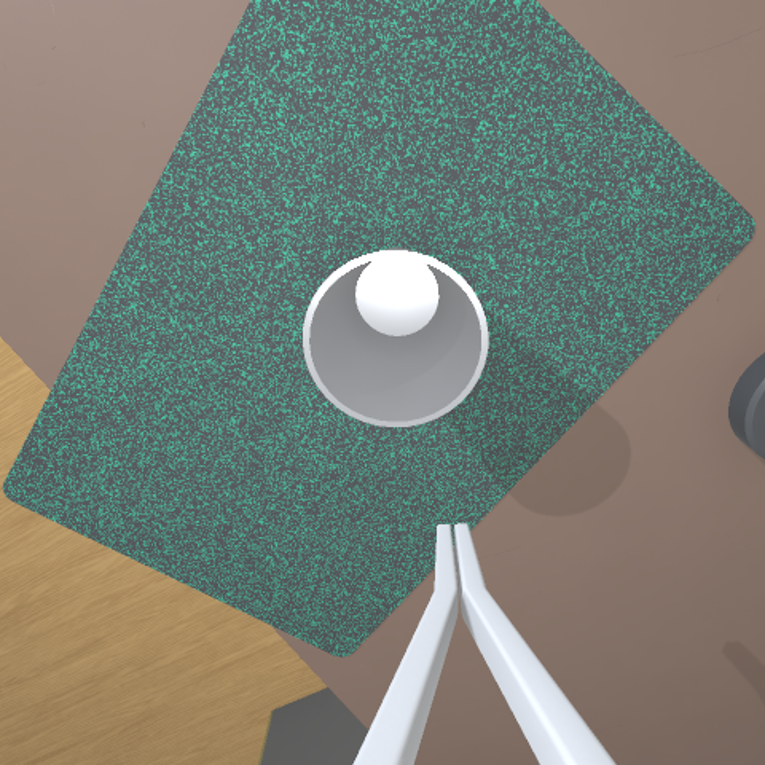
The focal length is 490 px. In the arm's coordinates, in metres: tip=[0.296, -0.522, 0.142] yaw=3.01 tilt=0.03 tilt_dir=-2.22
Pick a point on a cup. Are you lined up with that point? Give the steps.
Cup: at (396, 338)
Spot straight below the gripper: (430, 385)
Gap right in the image ≈ -0.018 m
Gap up in the image ≈ 0.005 m
Image right, in the arm's axes = (cos(yaw), sin(yaw)) = (cos(3.01), sin(3.01)) = (-0.991, 0.131)
Image up, in the arm's axes = (-sin(yaw), cos(yaw)) = (-0.131, -0.991)
Move = gap right × image right + gap up × image up = -0.018 × (-0.991, 0.131) + 0.005 × (-0.131, -0.991) = (0.017, -0.007) m
New position = tip + move = (0.296, -0.522) + (0.017, -0.007) = (0.313, -0.529) m
Distance to move = √(0.017² + (-0.007)²) = 0.018 m
Lined up (within 0.02 m)? 0.018 < 0.02, so yes
